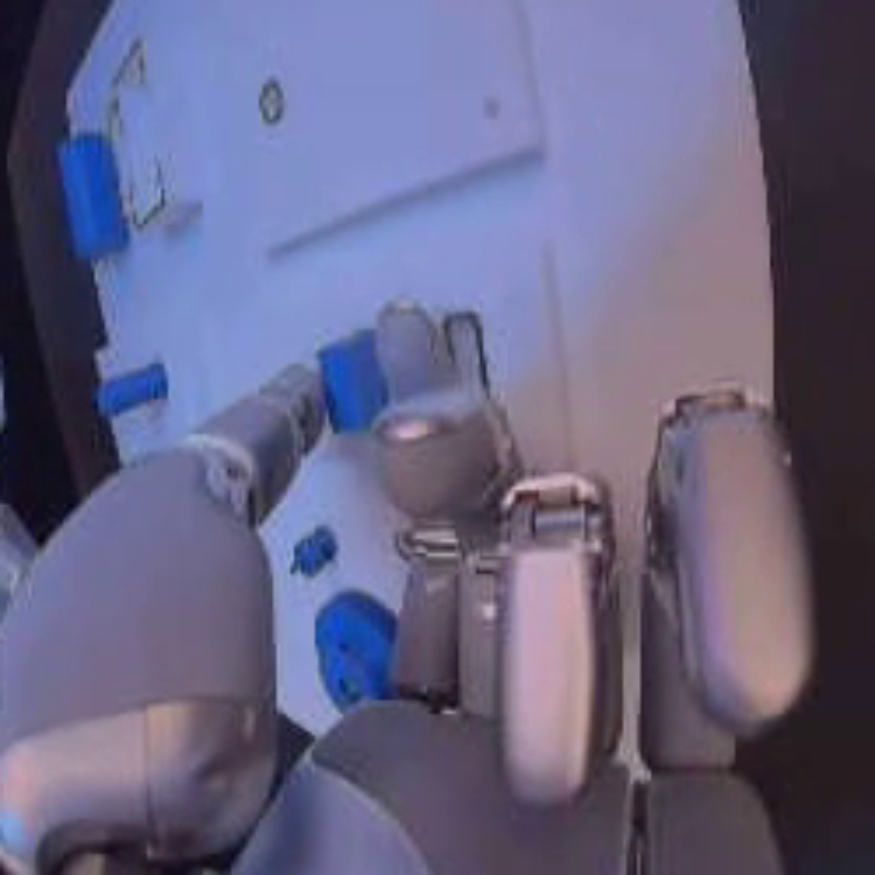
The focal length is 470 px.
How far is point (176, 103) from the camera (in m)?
0.185
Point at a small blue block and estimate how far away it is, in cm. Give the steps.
Location: (89, 169)
Edge pixels: (81, 134), (104, 258)
Apparent size = √((104 − 81)² + (258 − 134)²) = 126 px
Real size ≈ 6.5 cm
Distance = focal length × real size / apparent size = 470 × 6.5 / 126 = 24.2 cm
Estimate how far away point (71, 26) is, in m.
0.274
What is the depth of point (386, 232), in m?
0.143
